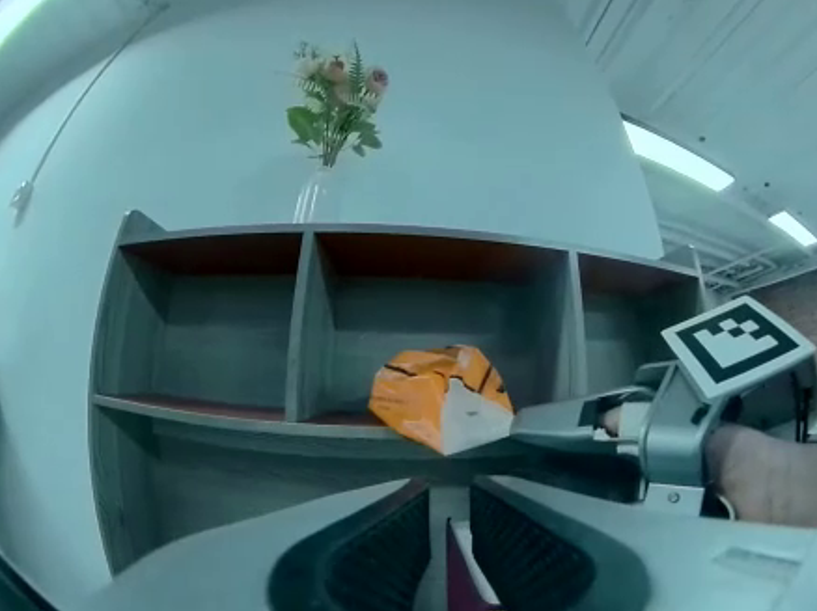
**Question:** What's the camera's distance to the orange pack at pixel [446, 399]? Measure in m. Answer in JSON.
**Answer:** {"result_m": 0.251}

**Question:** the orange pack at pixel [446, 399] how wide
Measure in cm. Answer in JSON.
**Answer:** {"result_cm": 13.6}

